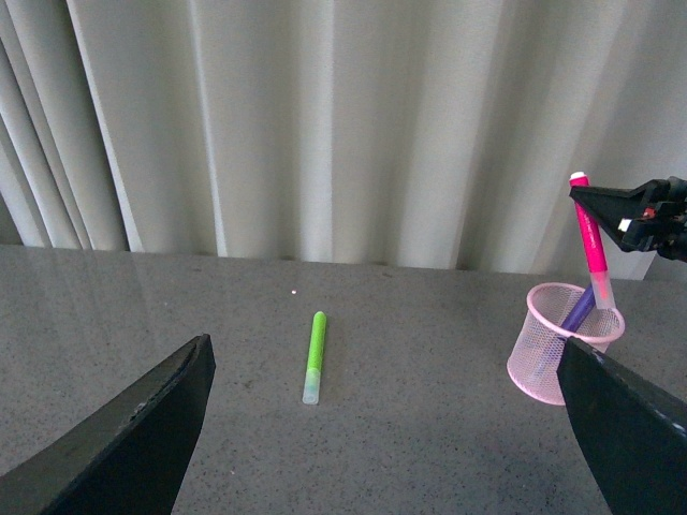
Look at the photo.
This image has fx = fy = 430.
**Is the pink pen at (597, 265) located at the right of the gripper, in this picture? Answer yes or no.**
yes

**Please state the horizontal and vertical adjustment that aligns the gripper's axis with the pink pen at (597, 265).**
right: 21.4 cm / down: 11.8 cm

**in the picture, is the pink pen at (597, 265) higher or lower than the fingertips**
higher

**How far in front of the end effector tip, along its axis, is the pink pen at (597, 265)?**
approx. 24.4 cm

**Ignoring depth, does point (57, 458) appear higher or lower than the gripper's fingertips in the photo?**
lower

